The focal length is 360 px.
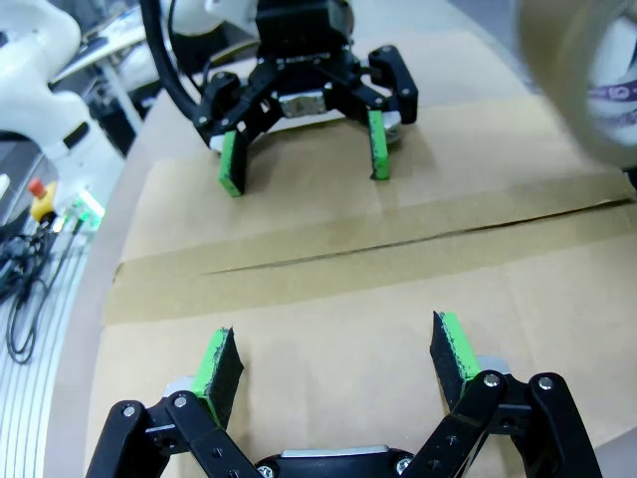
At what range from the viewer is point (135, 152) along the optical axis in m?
0.490

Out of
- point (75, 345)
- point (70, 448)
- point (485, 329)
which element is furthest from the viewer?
point (75, 345)

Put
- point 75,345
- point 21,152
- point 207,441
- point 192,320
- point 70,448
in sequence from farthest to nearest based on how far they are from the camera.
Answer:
1. point 21,152
2. point 75,345
3. point 70,448
4. point 192,320
5. point 207,441

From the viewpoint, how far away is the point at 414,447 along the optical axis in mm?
119

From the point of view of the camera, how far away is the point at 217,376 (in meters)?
0.109

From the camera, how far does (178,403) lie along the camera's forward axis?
0.303 feet

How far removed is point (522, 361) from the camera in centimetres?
12.9

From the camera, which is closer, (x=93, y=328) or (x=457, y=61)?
(x=93, y=328)

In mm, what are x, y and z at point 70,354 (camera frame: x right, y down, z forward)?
(-252, 109, 297)

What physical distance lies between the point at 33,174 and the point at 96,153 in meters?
2.625

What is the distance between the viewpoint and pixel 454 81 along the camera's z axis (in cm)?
45.6

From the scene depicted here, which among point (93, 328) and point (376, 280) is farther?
point (93, 328)

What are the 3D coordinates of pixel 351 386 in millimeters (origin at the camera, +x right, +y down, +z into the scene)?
(13, 56, 138)

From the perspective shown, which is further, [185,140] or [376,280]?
[185,140]

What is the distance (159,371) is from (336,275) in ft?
0.321

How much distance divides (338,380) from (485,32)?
283.5cm

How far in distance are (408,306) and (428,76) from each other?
43.8 centimetres

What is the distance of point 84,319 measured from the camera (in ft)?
1.053

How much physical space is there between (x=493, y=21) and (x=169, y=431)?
10.515 ft

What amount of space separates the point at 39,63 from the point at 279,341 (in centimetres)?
56.4

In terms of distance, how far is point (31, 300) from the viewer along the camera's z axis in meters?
0.546

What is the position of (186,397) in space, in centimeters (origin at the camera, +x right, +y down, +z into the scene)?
(-3.8, 4.3, 9.4)

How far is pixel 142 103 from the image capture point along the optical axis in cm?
163.8
